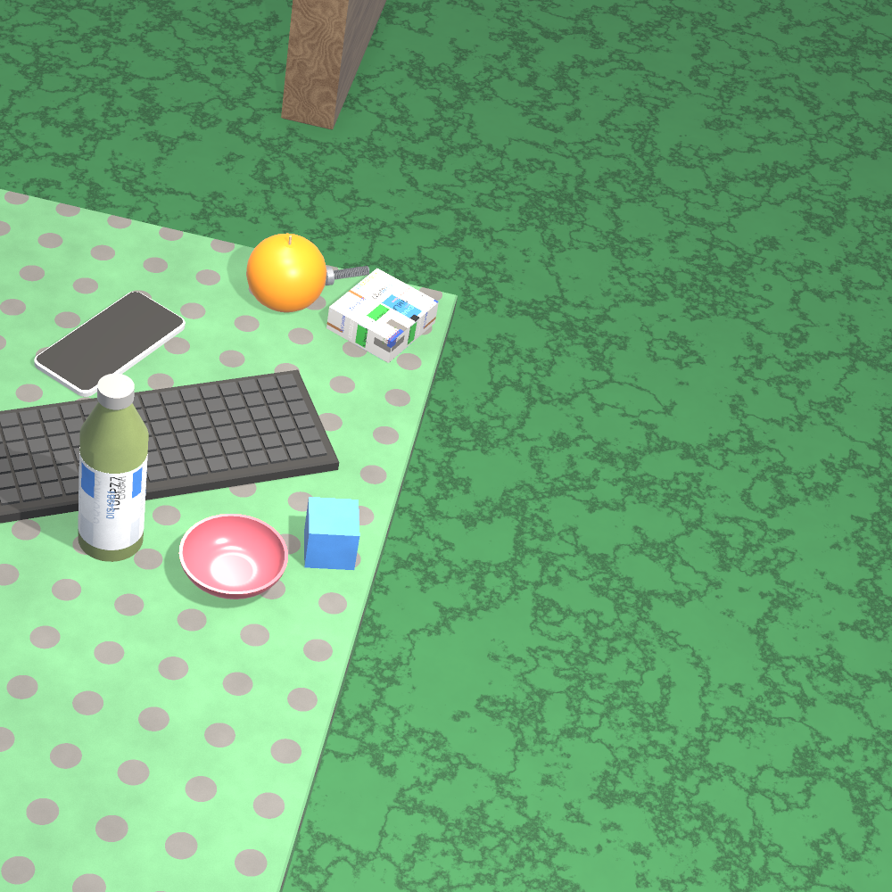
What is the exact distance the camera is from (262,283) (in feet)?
6.445

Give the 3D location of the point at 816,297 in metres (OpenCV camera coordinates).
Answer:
(0.635, -0.255, 3.410)

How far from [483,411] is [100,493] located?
1.450m

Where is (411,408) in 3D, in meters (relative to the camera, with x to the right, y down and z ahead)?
(-0.033, -0.036, 1.933)

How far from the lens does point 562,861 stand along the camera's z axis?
2506 millimetres

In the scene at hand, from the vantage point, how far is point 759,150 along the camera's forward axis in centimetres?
370.6

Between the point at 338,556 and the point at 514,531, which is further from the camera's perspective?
the point at 514,531

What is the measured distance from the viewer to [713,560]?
9.590 feet

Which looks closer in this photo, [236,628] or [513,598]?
[236,628]

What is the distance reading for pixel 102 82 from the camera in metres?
3.566

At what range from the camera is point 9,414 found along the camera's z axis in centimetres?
182.6

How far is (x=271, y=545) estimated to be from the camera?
69.24 inches

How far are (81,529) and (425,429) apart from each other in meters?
1.343

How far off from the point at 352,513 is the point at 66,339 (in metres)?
0.366

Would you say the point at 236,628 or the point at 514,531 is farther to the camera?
the point at 514,531

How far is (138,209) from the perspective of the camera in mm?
3322

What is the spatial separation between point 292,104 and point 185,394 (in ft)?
5.741
